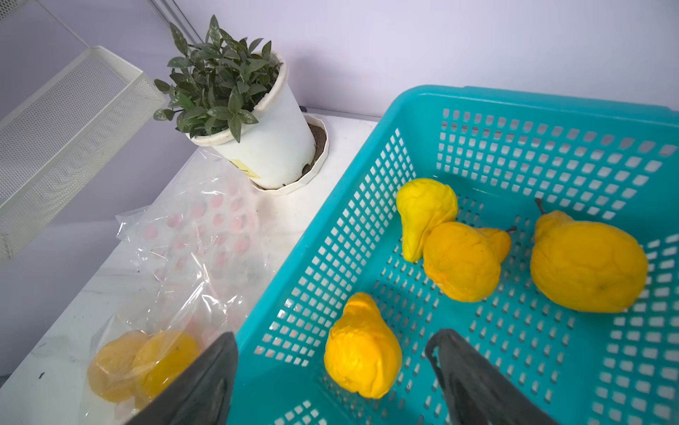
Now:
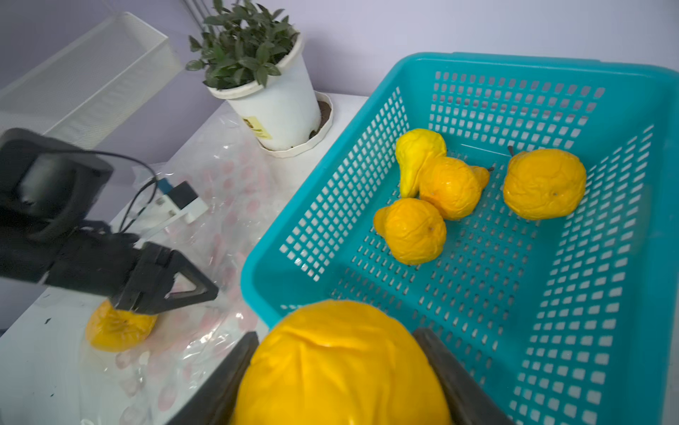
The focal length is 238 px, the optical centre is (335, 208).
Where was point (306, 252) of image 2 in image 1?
[289, 342]
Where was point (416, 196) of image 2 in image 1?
[420, 260]
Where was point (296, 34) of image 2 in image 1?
[279, 65]
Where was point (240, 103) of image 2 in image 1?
[219, 147]
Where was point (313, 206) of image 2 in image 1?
[295, 292]
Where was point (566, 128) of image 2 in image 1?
[616, 186]
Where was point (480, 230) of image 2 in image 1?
[500, 309]
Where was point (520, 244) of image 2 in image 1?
[553, 335]
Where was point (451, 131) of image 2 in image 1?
[463, 173]
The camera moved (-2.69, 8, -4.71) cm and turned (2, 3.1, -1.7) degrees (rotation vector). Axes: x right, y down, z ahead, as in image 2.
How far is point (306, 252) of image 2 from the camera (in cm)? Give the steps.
Match in image 1: (289, 342)
Lens distortion: small, but non-square pixels can throw off triangulation
Depth by eye ≈ 26.7 cm
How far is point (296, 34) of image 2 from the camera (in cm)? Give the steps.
Match in image 1: (279, 65)
Lens distortion: small, but non-square pixels can throw off triangulation
Depth by eye ≈ 36.0 cm
